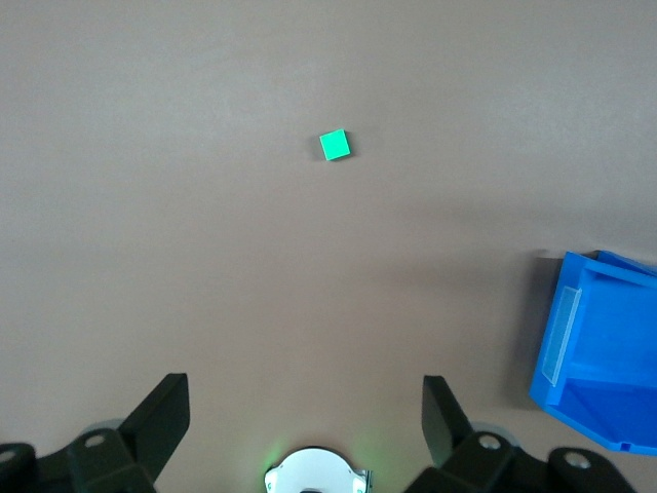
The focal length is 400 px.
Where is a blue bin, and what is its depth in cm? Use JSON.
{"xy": [593, 382], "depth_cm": 64.6}
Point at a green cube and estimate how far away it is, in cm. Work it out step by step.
Pixel: (334, 141)
Endpoints: (331, 132), (339, 157)
Apparent size = sqrt((339 - 331)**2 + (157 - 132)**2) = 26 px
Actual size ~ 3.6 cm
Distance = focal length * actual size / apparent size = 400 * 3.6 / 26 = 55.4 cm
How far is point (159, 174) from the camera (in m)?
0.62
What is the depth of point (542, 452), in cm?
68.8
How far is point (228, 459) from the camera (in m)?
0.74
